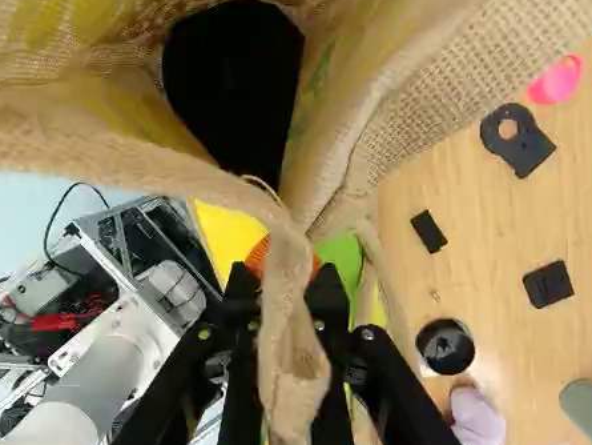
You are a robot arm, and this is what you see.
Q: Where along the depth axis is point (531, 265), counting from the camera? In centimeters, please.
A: 49.8
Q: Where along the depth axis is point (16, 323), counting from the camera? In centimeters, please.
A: 71.8
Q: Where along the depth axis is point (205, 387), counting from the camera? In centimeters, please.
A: 12.8
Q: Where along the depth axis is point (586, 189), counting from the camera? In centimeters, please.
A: 47.5
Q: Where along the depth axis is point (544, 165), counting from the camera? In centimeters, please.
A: 46.6
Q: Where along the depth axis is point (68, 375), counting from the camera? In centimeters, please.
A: 55.0
